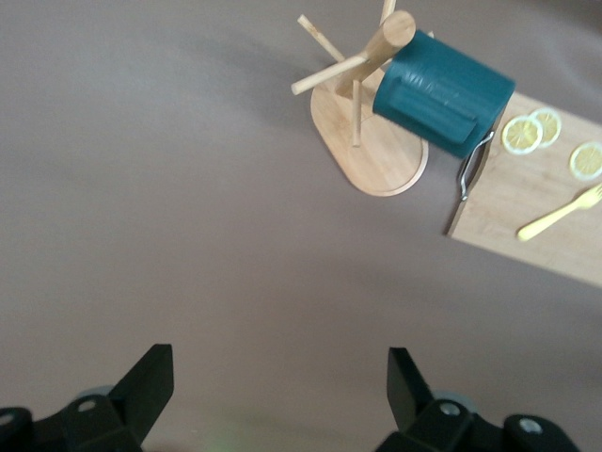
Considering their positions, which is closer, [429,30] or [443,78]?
[443,78]

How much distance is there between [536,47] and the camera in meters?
0.546

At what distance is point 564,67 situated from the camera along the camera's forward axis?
1.811ft

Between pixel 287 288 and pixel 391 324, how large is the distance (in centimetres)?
19.5

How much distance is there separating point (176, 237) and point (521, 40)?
0.611 m

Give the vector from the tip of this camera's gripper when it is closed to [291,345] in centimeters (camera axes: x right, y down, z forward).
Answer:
(-1.2, 13.9, 47.4)

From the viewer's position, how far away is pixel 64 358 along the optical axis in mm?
623

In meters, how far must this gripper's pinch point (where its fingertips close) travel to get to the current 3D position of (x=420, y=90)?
0.242

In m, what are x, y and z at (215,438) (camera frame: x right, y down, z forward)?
(-0.164, 0.388, 0.674)

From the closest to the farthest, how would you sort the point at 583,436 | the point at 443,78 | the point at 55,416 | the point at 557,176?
the point at 55,416
the point at 443,78
the point at 557,176
the point at 583,436

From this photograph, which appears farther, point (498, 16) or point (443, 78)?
point (498, 16)

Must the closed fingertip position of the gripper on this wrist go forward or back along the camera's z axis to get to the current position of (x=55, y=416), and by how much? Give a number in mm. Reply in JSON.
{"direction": "back", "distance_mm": 58}

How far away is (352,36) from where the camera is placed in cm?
53.2

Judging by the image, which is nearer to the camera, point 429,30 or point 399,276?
point 429,30

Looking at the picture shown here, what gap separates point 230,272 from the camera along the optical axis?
1.978 feet

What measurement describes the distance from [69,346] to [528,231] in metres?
0.794

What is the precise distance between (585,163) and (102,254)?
0.787m

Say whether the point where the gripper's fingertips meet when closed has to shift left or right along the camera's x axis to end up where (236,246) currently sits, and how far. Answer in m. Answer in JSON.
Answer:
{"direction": "left", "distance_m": 0.099}

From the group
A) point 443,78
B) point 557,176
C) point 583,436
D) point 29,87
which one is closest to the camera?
point 443,78

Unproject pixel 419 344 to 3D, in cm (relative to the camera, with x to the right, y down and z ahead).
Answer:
(20.7, 20.4, 64.9)

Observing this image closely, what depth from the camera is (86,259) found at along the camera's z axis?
23.09 inches

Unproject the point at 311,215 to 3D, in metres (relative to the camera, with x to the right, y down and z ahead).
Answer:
(0.013, -0.024, 0.588)

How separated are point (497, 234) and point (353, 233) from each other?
237mm

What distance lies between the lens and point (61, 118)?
0.537 m

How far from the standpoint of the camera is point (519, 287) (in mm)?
634

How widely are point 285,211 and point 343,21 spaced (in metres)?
0.293

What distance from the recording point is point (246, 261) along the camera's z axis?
600 millimetres
